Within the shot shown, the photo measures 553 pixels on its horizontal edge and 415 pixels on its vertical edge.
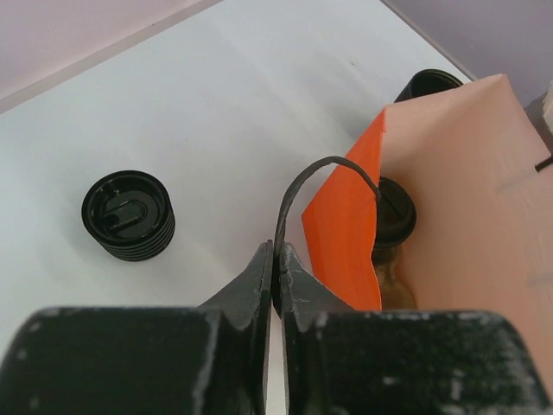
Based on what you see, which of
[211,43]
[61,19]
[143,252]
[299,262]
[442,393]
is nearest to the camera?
[442,393]

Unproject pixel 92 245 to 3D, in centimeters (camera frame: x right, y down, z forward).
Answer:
(-23.1, 4.4, 41.3)

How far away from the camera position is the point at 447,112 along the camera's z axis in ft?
0.926

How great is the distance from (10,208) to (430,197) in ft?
1.614

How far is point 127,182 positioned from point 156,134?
0.125 m

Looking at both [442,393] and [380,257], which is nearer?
[442,393]

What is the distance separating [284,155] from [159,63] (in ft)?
0.797

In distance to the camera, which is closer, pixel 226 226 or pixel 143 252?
pixel 143 252

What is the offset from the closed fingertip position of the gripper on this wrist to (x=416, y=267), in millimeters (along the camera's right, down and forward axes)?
(160, 48, 237)

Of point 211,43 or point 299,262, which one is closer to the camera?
point 299,262

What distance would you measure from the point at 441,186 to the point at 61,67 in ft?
1.761

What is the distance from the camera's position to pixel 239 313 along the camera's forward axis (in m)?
0.076

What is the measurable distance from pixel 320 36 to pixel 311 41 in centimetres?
2.3

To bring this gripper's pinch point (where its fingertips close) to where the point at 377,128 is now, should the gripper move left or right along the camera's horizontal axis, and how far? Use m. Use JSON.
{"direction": "right", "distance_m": 0.074}

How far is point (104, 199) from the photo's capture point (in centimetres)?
37.2

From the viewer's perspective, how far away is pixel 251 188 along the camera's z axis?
0.478 metres

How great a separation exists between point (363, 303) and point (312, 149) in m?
0.318

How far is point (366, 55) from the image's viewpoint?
1.995 feet

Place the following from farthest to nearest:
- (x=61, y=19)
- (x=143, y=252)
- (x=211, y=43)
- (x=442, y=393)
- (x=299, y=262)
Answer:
(x=211, y=43) → (x=61, y=19) → (x=143, y=252) → (x=299, y=262) → (x=442, y=393)

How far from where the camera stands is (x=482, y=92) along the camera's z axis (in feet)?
0.896

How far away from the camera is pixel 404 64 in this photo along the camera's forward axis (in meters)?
0.618

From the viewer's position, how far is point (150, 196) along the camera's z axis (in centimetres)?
39.0

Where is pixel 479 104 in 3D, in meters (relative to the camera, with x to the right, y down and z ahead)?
(0.167, -0.088, 0.278)

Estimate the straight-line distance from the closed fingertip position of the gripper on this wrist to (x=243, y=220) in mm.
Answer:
314

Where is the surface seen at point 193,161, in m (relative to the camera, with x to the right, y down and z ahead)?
(-0.122, -0.069, 0.476)

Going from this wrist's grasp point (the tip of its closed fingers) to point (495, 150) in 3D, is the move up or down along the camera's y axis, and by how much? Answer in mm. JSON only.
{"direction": "up", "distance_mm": 68}

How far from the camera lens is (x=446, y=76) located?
432 mm
